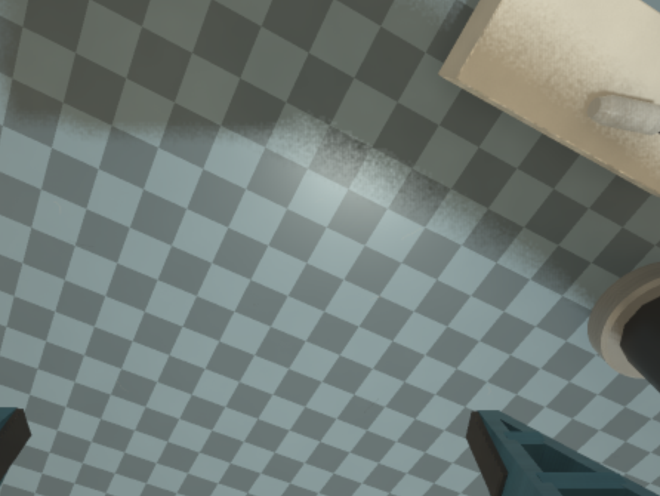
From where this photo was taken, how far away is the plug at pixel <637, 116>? About 0.247 m.
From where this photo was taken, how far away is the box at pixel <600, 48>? About 0.247 m.
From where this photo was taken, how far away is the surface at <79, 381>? About 0.352 m.
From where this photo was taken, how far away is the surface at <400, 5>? About 0.263 m.
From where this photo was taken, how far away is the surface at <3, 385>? About 0.349 m.
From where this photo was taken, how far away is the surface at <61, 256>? About 0.308 m.
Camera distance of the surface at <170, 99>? About 0.273 m.
